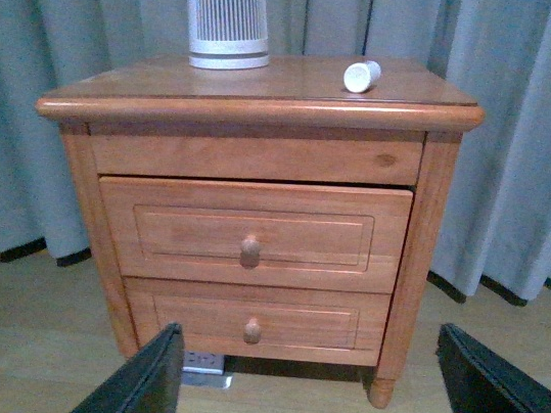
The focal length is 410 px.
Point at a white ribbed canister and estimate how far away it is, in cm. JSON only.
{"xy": [228, 32], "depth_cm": 59.9}
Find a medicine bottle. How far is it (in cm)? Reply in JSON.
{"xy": [362, 77], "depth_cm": 43.8}
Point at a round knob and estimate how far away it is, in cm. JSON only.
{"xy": [248, 249], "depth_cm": 52.1}
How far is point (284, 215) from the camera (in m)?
0.495
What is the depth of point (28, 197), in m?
0.984
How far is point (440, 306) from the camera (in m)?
0.912
